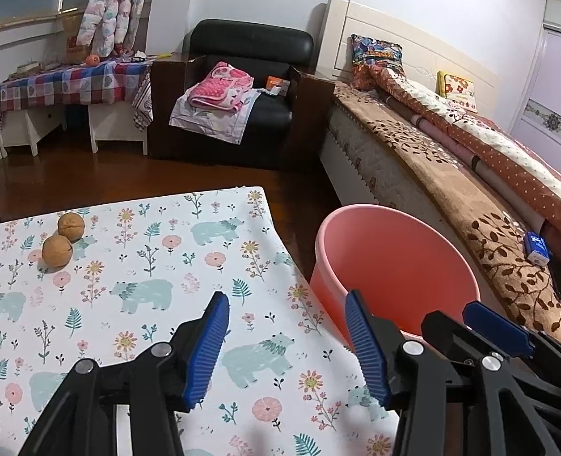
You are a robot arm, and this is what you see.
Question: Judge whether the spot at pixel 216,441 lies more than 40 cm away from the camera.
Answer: No.

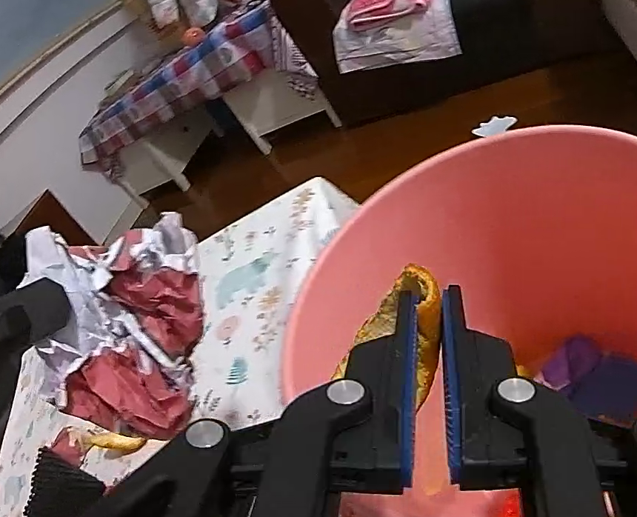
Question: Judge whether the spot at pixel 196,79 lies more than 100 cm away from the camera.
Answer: Yes.

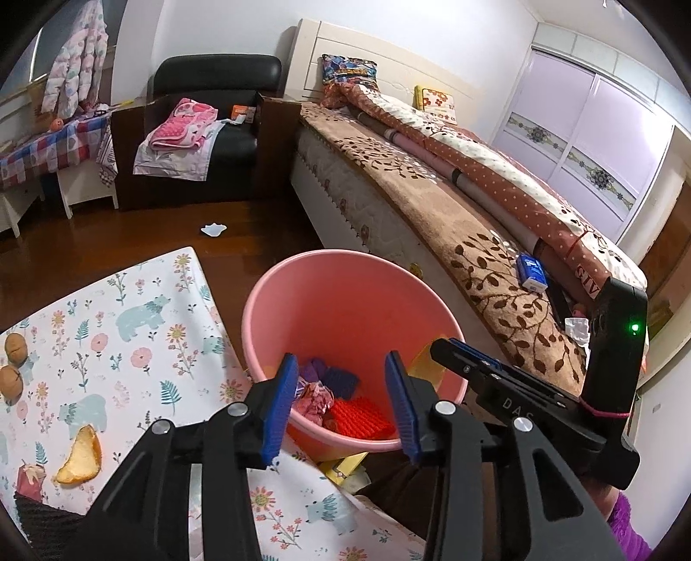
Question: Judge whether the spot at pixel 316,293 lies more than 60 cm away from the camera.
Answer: No.

